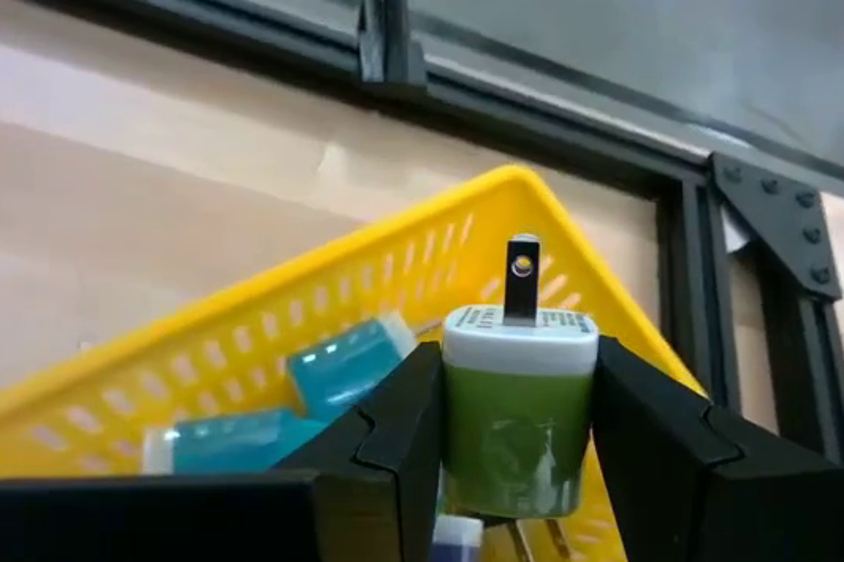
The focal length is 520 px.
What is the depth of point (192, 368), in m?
0.117
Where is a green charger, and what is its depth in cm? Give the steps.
Location: (517, 415)
Edges: (446, 368), (592, 384)
Size in pixels = √((592 − 446)² + (384 − 368)²) = 147 px
Real size ≈ 2.6 cm
Depth = focal length × real size / size in pixels = 520 × 2.6 / 147 = 9.2 cm
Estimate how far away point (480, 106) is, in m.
0.209
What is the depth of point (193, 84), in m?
0.194
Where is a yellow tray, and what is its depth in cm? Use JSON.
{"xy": [227, 380], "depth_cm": 12.7}
